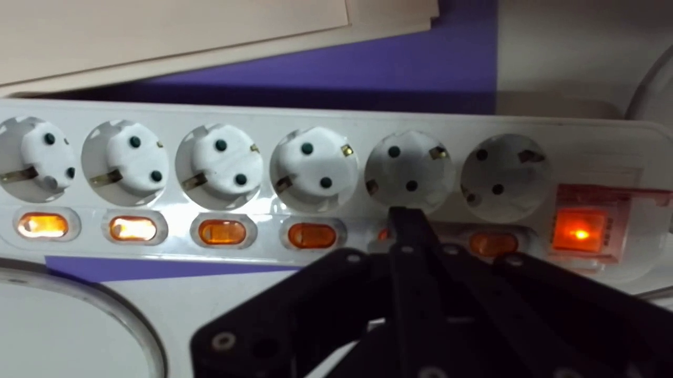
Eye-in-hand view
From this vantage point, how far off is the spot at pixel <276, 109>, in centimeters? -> 16.4 centimeters
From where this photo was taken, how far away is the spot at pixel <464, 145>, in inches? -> 6.6 inches
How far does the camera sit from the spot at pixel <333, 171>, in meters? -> 0.187 meters
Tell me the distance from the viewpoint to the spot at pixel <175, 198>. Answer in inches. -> 6.9 inches
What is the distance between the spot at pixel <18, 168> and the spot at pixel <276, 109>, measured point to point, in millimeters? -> 131 millimeters
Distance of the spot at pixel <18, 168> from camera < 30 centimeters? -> yes
